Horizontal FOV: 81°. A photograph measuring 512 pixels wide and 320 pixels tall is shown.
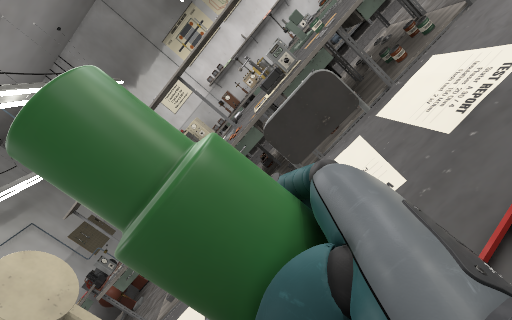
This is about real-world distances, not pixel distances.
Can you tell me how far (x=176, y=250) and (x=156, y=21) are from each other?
20.522 ft

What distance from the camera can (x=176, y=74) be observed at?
2.688 m

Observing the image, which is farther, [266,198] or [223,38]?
[223,38]

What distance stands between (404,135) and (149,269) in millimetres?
433

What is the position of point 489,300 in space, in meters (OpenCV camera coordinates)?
(0.054, 0.032, 0.068)

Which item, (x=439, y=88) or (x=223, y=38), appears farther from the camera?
(x=223, y=38)

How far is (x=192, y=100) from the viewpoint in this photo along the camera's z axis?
5.936 meters

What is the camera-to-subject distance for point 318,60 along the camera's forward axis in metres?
2.123

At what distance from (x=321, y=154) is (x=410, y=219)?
2.304 m

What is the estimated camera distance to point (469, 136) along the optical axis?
34.3 cm

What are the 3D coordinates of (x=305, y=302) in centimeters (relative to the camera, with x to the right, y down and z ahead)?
(1.5, 4.4, 9.2)

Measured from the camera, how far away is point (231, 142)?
2.308 meters

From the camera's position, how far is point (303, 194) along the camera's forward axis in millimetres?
155

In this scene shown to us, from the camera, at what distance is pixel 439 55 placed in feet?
1.748

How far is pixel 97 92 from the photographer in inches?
4.85

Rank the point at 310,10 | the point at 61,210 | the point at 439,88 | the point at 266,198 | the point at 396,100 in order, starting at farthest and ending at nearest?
the point at 61,210, the point at 310,10, the point at 396,100, the point at 439,88, the point at 266,198

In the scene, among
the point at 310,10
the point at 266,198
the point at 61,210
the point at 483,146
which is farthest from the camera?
the point at 61,210

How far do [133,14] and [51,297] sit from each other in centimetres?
551.6

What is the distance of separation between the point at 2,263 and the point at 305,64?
6.499 ft

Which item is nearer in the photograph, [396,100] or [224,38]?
[396,100]

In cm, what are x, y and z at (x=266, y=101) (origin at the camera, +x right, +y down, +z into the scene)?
(8.0, -44.5, 226.6)

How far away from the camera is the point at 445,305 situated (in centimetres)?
6.6
